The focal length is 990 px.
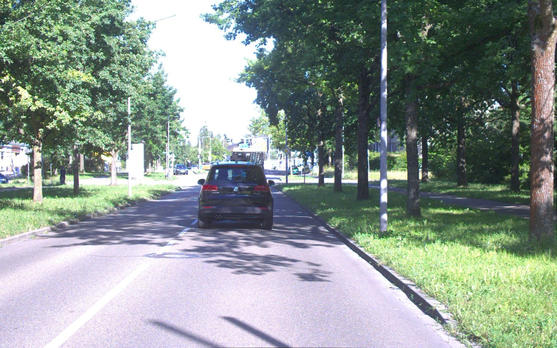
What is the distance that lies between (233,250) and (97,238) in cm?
520

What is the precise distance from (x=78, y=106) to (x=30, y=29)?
10.7 m

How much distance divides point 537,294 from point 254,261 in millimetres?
6645

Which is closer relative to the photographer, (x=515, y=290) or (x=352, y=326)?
(x=352, y=326)

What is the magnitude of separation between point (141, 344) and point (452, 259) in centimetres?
729

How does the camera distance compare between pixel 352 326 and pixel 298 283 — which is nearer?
pixel 352 326

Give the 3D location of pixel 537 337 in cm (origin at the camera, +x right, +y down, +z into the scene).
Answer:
(216, 137, 821)

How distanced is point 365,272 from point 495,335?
6.38 meters

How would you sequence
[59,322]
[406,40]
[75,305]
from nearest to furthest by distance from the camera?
[59,322] → [75,305] → [406,40]

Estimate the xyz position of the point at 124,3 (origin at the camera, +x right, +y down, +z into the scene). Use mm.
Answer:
(-5819, -6323, 37885)

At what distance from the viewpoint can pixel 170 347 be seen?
28.0 feet

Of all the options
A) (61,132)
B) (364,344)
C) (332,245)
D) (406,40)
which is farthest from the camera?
(61,132)

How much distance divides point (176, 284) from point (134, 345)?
457 centimetres

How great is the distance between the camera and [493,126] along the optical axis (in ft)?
204

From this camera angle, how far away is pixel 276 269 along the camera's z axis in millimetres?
15457

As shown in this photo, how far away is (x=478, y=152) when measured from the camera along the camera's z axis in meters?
69.6

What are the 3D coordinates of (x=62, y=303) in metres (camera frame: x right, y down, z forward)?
(-2.42, 1.50, 11.24)

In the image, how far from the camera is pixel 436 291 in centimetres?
1152

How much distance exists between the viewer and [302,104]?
6165cm

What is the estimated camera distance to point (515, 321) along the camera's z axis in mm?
9201

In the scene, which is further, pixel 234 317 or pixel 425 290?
pixel 425 290

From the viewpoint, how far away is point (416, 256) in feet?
52.3

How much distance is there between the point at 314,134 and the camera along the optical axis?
63.8m
